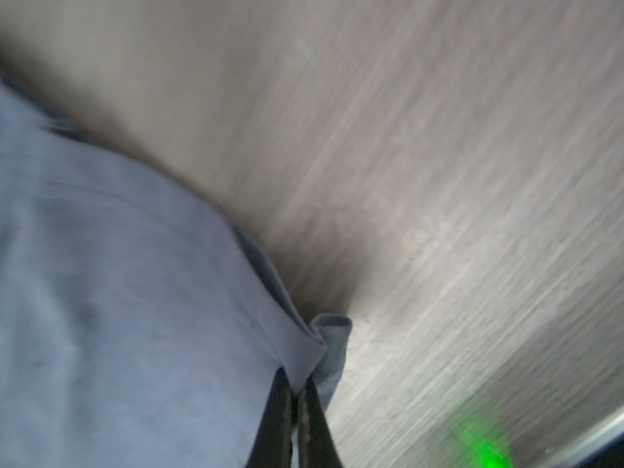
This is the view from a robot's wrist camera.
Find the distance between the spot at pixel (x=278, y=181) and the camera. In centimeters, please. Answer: 10.2 cm
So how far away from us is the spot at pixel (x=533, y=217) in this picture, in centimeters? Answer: 9.3 cm
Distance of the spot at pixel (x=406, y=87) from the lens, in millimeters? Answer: 88 mm
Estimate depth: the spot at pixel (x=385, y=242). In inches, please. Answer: 4.0 in
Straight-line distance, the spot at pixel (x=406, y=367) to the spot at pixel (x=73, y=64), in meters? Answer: 0.175 m
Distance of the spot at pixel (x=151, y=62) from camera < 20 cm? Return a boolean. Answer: true
